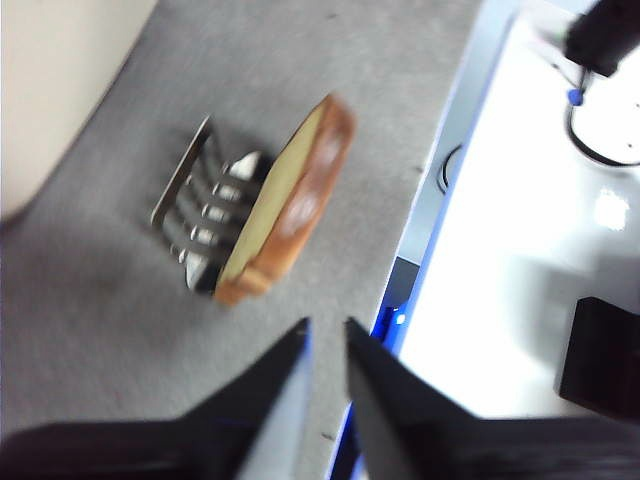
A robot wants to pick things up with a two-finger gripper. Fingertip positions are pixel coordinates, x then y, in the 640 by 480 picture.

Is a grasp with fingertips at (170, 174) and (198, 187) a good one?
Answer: Yes

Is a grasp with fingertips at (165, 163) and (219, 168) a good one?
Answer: Yes

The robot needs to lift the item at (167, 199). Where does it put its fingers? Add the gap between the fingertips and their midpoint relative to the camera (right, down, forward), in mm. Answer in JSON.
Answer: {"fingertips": [[167, 172], [202, 188]], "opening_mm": 27, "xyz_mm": [-105, -44, 333]}

